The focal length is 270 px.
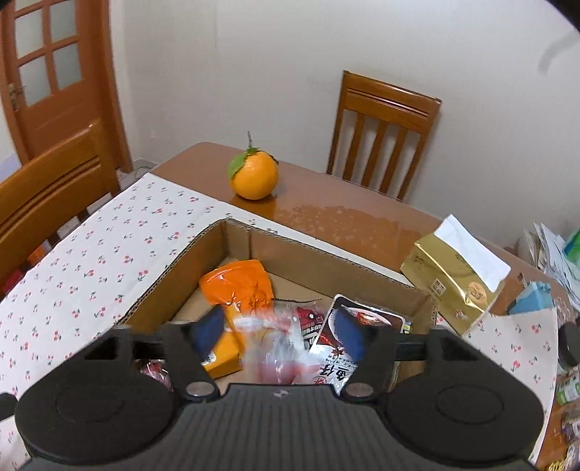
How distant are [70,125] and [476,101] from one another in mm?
2260

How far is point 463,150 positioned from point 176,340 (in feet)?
3.83

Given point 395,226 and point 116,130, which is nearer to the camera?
point 395,226

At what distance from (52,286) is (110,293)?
0.380ft

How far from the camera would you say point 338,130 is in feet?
3.21

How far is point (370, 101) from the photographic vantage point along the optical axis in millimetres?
862

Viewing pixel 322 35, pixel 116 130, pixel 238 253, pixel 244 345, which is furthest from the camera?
pixel 116 130

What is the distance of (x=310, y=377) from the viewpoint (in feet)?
0.71

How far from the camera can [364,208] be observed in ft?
1.50

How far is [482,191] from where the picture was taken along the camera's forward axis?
2.956 feet

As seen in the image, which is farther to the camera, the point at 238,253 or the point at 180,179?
the point at 180,179

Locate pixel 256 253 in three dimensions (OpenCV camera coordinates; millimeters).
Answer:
(-29, 5, 317)

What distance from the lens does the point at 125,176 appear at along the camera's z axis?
178.7 centimetres

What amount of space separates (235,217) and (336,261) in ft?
0.65

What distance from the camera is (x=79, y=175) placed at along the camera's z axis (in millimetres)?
409

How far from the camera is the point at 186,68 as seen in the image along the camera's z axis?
1.17 metres

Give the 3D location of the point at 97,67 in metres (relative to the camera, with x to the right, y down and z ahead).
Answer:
(-1.230, -1.220, 1.185)

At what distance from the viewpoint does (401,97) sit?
2.622 feet

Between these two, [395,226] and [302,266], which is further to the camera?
[395,226]

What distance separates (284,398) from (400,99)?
3.424 feet

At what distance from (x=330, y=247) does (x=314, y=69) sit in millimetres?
923

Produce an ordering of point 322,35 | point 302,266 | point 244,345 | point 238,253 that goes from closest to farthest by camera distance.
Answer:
point 244,345 → point 302,266 → point 238,253 → point 322,35

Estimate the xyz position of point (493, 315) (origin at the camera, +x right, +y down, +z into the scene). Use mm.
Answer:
(325, 102, 307)
